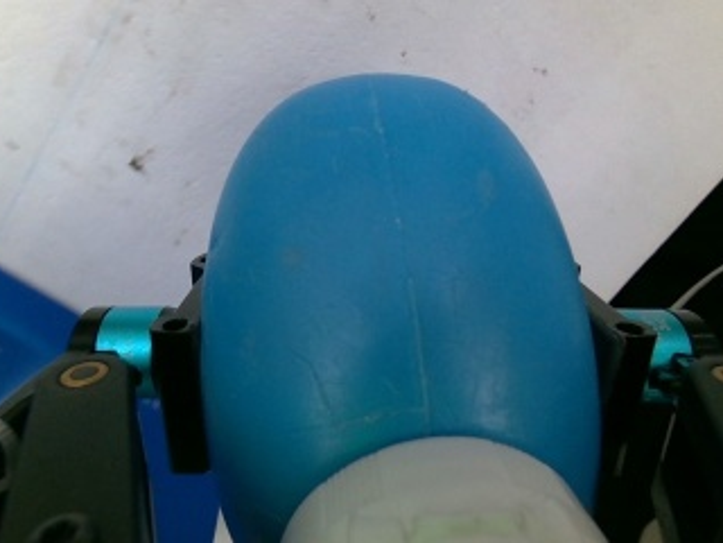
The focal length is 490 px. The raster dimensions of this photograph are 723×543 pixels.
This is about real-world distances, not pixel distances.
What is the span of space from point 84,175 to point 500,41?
0.212 meters

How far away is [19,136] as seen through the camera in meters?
0.222

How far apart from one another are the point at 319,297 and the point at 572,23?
0.238m

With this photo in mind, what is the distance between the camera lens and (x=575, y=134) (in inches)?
10.19

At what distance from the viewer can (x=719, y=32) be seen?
252mm

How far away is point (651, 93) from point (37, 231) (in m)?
0.320

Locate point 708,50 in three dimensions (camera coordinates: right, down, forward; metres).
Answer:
(0.174, -0.111, 0.254)

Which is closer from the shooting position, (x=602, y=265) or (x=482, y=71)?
(x=482, y=71)

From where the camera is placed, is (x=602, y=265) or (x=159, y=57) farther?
(x=602, y=265)

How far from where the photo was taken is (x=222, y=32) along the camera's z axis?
22.1 cm

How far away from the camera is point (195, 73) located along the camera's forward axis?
225mm

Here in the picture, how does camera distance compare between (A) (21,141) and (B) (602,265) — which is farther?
(B) (602,265)

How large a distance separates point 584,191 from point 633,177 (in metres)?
0.028

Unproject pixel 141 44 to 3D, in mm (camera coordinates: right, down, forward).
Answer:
(-100, -104, 217)

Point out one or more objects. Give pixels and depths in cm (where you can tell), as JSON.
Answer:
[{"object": "bottle", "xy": [389, 315], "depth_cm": 6.7}, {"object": "white cap", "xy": [439, 498]}]

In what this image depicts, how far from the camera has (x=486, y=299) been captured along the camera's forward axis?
69 millimetres

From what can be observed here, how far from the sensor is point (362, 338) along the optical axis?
0.066m

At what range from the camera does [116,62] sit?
21.8cm
